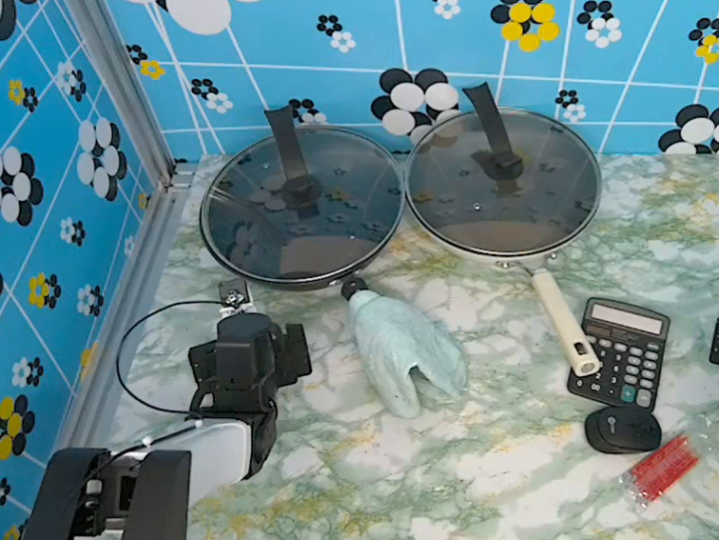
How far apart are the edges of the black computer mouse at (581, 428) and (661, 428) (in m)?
0.106
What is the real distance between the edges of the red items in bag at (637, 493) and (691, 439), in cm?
10.0
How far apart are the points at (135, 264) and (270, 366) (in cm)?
52.2
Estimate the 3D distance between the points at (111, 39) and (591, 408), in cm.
87.5
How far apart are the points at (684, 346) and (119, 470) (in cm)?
76.1
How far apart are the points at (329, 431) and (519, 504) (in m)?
0.264
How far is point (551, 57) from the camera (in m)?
1.114
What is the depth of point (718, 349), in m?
0.896
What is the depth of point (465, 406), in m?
0.953
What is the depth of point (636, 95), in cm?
115.5
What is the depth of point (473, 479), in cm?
88.6
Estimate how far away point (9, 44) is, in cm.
86.0
